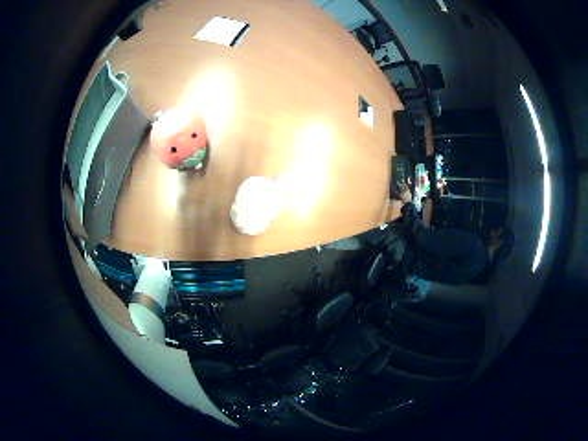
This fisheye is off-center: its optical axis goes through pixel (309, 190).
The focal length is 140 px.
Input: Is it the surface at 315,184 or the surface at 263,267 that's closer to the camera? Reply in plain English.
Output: That's the surface at 315,184.
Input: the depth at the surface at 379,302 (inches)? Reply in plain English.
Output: I'd estimate 54.8 inches.
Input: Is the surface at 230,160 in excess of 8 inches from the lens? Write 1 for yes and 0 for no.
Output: 1
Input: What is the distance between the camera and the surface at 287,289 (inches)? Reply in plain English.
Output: The camera is 52.4 inches from the surface at 287,289.
